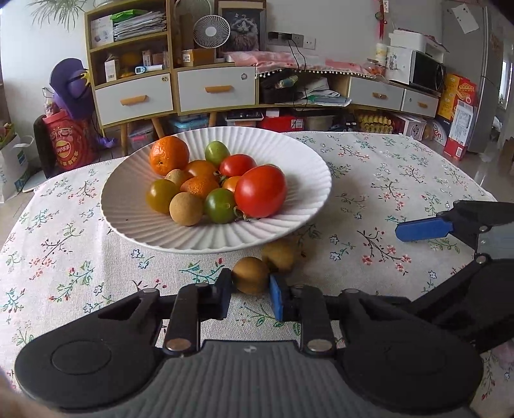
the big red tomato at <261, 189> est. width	4cm
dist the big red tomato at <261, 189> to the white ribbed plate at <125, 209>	11cm
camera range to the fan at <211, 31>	87cm
